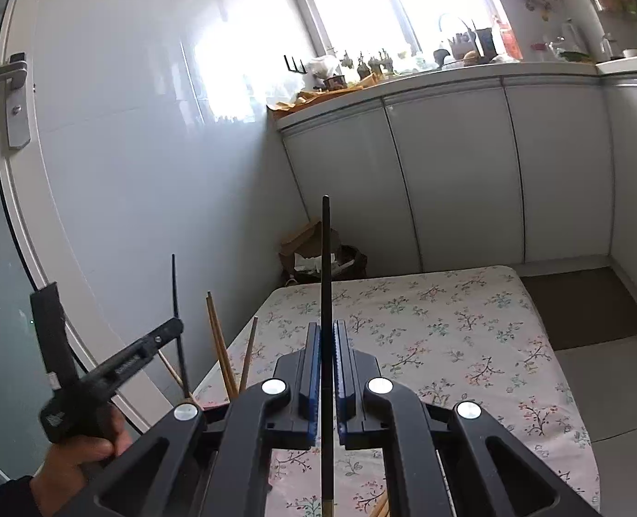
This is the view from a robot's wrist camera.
Query: Give me the depth of the surface at <427, 387>. Report lengths in centimeters. Leave out the unit.
Result: 33.5
Query: Depth reading at the surface at <284, 482>? Report lengths in centimeters. Leave out the unit.
Result: 26.3
Query: What's the camera depth reading for the surface at <190, 182>? Report lengths in centimeters. Leave out the unit.
Result: 64.2
